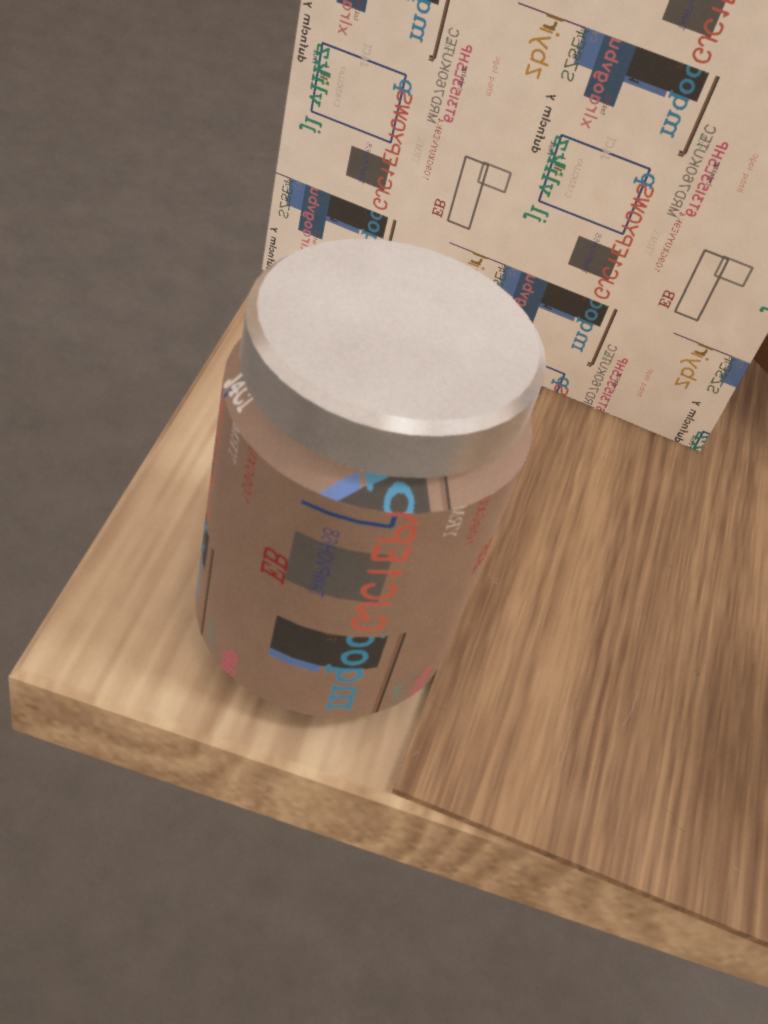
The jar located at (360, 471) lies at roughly 20.8 cm from the camera.
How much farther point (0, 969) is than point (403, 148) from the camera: 69.7 cm.
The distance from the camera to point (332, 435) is 20.1 cm.
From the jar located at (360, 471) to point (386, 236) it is 17.4 cm.
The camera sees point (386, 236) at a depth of 36.0 cm.
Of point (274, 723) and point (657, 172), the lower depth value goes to point (274, 723).
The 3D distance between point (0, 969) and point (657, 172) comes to 100.1 cm.
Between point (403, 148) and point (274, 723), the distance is 18.3 cm.
